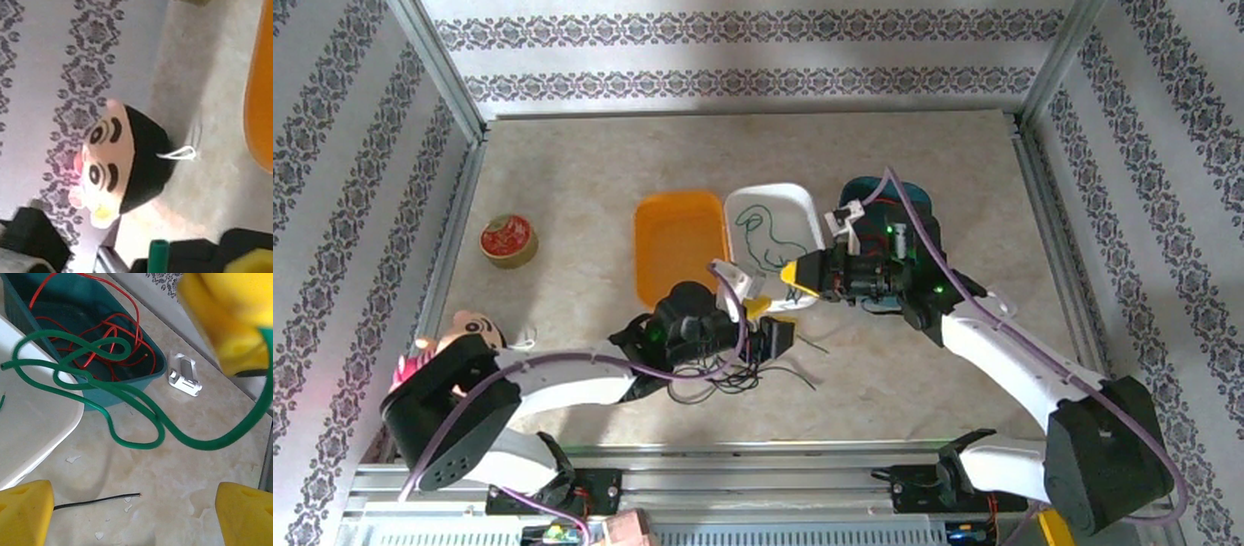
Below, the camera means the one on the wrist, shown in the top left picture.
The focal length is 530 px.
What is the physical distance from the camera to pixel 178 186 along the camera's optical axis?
22.39 inches

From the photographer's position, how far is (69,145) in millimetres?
753

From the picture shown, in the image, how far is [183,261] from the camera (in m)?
0.175

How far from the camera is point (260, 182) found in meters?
0.430

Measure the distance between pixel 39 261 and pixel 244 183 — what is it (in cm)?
34.2

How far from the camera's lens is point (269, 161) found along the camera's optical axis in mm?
315

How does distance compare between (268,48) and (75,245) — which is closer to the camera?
(268,48)

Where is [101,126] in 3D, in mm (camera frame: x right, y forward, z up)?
(-39, 584, 10)

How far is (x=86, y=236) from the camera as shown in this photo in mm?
782

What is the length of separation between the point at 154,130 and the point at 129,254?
0.179 meters

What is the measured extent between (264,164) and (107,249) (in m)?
0.488

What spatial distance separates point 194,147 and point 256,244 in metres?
0.384

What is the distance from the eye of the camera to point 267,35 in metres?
0.346

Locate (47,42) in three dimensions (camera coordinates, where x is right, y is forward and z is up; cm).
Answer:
(-11.7, 72.1, 12.2)

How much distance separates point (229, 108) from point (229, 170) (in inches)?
2.32

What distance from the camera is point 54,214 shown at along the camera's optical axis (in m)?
0.763

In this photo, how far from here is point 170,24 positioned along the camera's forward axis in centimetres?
67.1

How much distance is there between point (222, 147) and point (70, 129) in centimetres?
30.7

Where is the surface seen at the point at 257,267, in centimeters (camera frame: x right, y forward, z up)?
(3.9, 16.3, -4.1)
